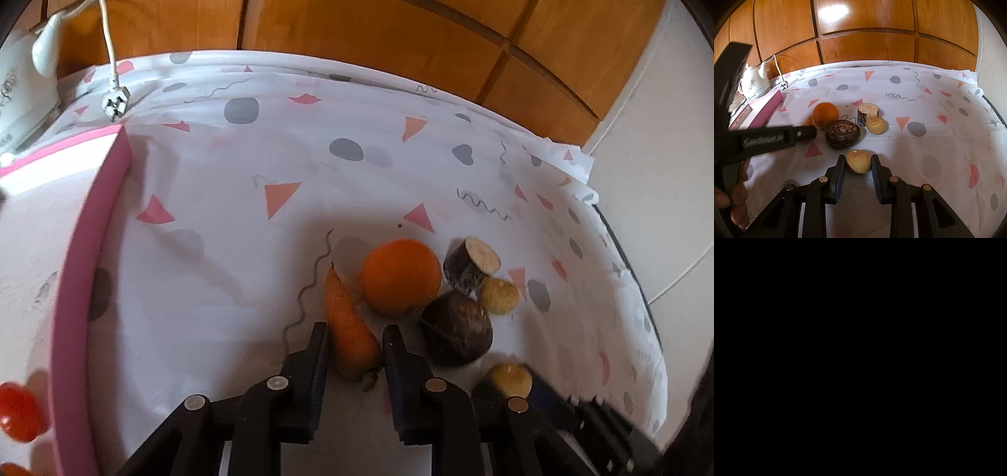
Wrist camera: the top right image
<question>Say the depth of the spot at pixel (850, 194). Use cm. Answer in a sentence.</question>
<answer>The camera is separated from the spot at pixel (850, 194) by 9.8cm.</answer>
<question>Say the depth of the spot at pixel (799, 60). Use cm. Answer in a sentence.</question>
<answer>In this image, the depth of the spot at pixel (799, 60) is roughly 39.3cm.</answer>
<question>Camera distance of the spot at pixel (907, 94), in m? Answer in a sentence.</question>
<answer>From the viewpoint of this photo, the spot at pixel (907, 94) is 0.230m away.</answer>
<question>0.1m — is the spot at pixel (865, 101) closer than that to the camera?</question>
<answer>No.</answer>
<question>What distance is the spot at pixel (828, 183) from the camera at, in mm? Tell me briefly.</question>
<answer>The spot at pixel (828, 183) is at a depth of 75mm.</answer>
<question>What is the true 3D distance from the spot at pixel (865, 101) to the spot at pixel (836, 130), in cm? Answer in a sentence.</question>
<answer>The real-world distance between the spot at pixel (865, 101) and the spot at pixel (836, 130) is approximately 10.8cm.</answer>
